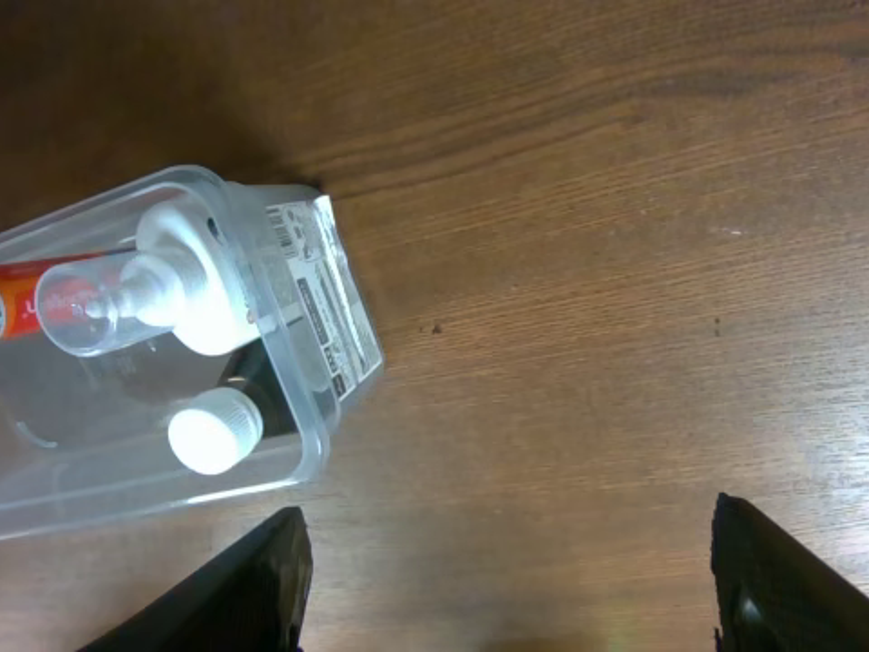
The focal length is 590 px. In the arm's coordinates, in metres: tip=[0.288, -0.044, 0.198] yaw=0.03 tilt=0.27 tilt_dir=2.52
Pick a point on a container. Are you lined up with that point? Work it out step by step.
Container: pixel (44, 455)
Going straight down, the gripper lands at: (579, 285)
Offset right in the image ≈ -0.368 m
Offset up in the image ≈ -0.142 m
Image right, in the arm's axes = (cos(yaw), sin(yaw)) = (cos(0.03), sin(0.03)) = (1.000, 0.030)
Image up, in the arm's axes = (-sin(yaw), cos(yaw)) = (-0.030, 1.000)
Move = offset right × image right + offset up × image up = -0.368 × (1.000, 0.030) + (-0.142) × (-0.030, 1.000) = (-0.364, -0.153) m
Goal = tip + move = (0.288, -0.044) + (-0.364, -0.153) = (-0.076, -0.197) m
Distance to move = √((-0.364)² + (-0.153)²) = 0.395 m
Lined up (within 0.02 m)? 0.395 ≥ 0.02, so no
